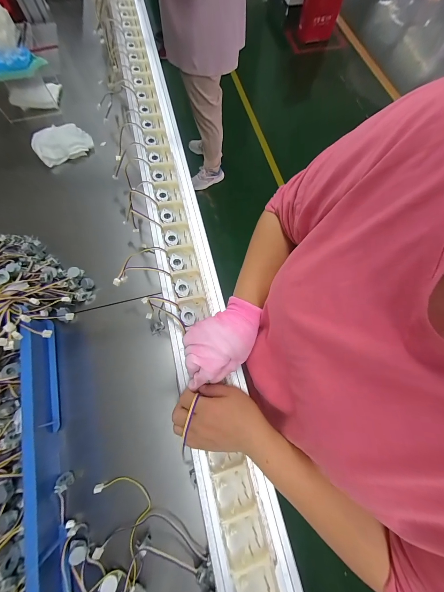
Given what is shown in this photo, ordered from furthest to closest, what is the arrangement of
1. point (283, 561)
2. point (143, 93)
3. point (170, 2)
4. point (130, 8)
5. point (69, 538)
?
point (170, 2) → point (130, 8) → point (143, 93) → point (69, 538) → point (283, 561)

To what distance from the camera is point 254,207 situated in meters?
1.585

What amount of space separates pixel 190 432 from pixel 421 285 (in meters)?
0.291

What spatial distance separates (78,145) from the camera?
2.173 ft

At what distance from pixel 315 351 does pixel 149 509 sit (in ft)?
1.405

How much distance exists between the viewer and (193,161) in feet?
5.556

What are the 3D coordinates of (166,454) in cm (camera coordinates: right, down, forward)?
(-13.6, 38.7, 56.9)

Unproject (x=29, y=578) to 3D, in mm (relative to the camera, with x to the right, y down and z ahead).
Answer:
(-258, 380, 313)

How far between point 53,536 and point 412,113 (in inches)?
27.18

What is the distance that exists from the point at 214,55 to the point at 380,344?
137.7 cm

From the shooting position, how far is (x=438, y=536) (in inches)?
6.20

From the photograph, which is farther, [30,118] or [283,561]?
[30,118]

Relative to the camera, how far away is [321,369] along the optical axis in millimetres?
219

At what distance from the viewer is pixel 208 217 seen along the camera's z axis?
1560 millimetres

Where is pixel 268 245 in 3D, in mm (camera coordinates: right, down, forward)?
(71, -77, 356)

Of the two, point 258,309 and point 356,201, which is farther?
point 258,309

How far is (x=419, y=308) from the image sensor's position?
0.162 m

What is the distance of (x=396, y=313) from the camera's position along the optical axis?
0.573 feet

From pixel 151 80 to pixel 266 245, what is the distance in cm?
56.7

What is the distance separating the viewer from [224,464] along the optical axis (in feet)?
1.029

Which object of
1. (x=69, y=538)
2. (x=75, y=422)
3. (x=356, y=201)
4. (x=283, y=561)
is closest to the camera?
(x=356, y=201)

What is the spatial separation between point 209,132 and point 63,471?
62.77 inches

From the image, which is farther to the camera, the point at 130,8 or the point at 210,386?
the point at 130,8
